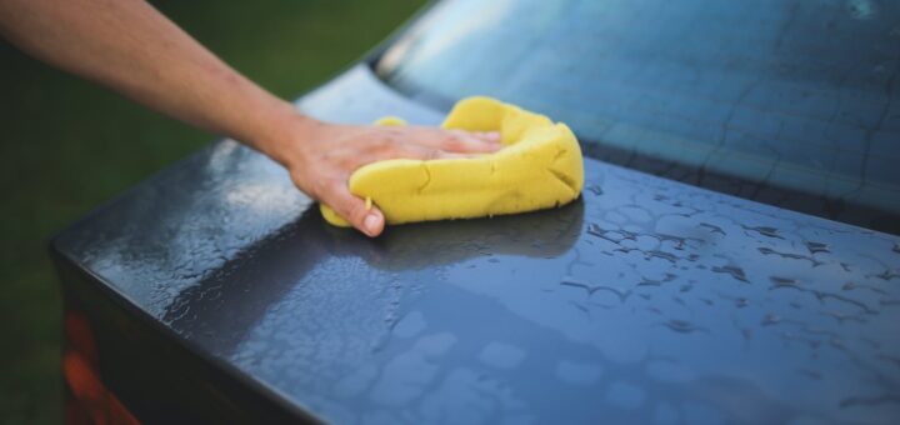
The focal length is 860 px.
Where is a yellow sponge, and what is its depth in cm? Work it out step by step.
Pixel: (480, 178)
Opposite edges: (320, 205), (580, 150)
Size in the image = sqrt((580 - 320)^2 + (205 - 150)^2) = 266 px
Actual size ≈ 21.0 cm
Depth = focal length * actual size / size in the image = 860 * 21.0 / 266 = 67.9 cm
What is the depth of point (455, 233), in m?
0.66
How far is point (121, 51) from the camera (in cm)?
73.0
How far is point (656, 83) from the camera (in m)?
0.77
